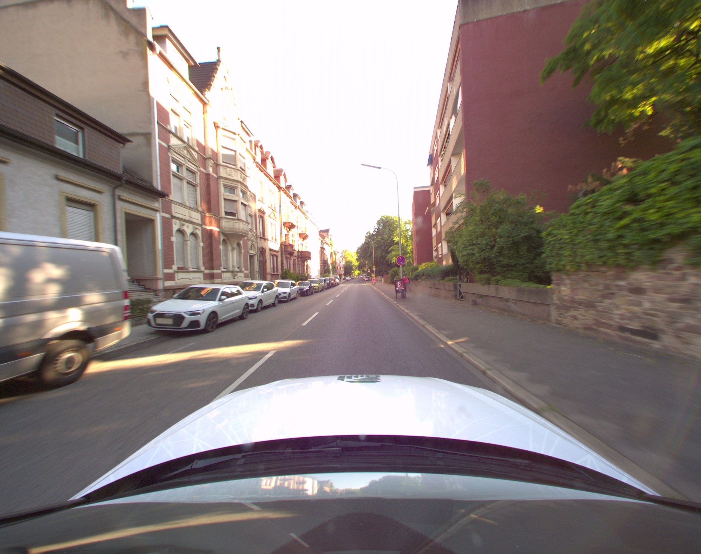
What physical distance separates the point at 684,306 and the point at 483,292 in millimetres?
6398

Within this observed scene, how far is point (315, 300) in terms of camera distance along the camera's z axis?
17.9m

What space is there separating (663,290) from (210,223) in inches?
803

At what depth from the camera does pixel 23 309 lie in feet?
11.9

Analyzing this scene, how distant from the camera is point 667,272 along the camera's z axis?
4163 millimetres

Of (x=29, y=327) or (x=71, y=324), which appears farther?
(x=71, y=324)

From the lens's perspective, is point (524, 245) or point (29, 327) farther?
point (524, 245)

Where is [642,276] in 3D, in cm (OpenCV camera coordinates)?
(498, 1, 454)

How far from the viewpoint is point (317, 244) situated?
64.4 meters

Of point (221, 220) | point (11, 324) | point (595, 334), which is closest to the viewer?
point (11, 324)

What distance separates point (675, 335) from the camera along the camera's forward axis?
4.04m

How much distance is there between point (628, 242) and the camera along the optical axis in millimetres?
4581

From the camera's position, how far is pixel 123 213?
1139 cm

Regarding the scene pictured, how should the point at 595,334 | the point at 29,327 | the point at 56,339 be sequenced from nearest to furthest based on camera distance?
the point at 29,327
the point at 56,339
the point at 595,334

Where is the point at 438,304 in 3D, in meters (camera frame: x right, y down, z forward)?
(3.96, 1.35, 12.47)

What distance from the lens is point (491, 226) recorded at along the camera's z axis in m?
9.70

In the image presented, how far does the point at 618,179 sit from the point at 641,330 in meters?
2.65

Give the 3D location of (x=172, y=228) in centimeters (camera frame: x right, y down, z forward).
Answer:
(-1001, -253, 1432)

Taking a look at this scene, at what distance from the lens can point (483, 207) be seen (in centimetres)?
1036

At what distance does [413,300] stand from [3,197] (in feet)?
51.7

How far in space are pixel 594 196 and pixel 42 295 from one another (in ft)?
31.7

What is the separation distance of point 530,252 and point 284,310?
34.9ft

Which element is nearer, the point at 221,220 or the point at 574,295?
the point at 574,295
